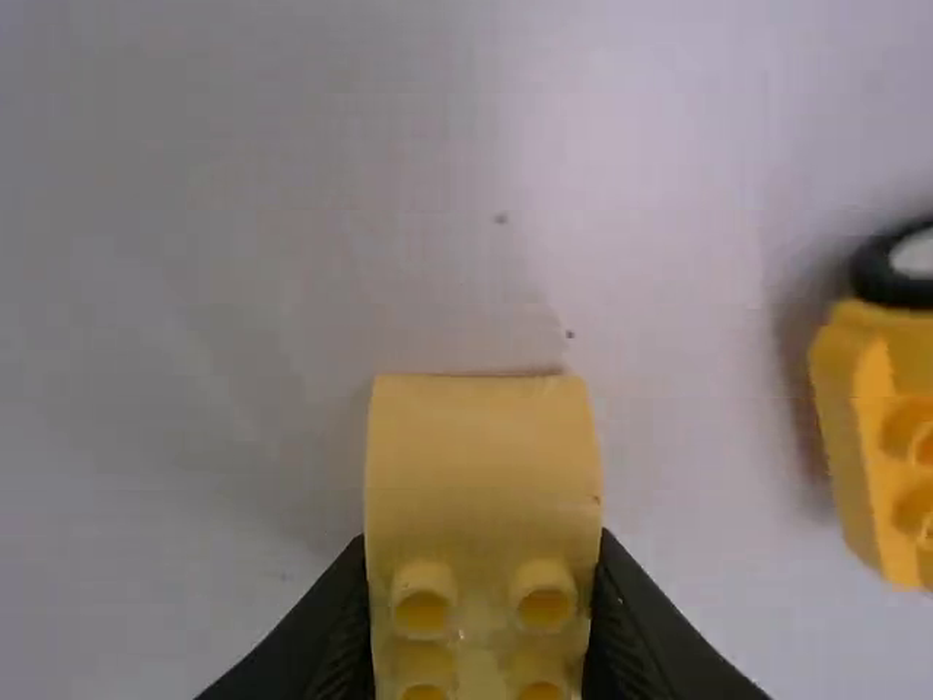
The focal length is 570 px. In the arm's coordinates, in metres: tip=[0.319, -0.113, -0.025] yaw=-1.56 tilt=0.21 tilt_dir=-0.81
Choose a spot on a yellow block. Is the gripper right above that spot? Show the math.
Yellow block: at (481, 467)
Where the gripper would land: (481, 562)
Offset right in the picture ≈ -0.003 m
Offset up in the picture ≈ 0.026 m
Picture right, in the arm's axes = (cos(yaw), sin(yaw)) = (cos(-1.56), sin(-1.56)) = (0.011, -1.000)
Picture up, in the arm's axes = (-sin(yaw), cos(yaw)) = (1.000, 0.011)
Move = offset right × picture right + offset up × picture up = -0.003 × (0.011, -1.000) + 0.026 × (1.000, 0.011) = (0.026, 0.003) m
Goal = tip + move = (0.319, -0.113) + (0.026, 0.003) = (0.345, -0.110) m
Distance to move = √(0.026² + 0.003²) = 0.026 m
Lined up (within 0.02 m)? 0.026 ≥ 0.02, so no
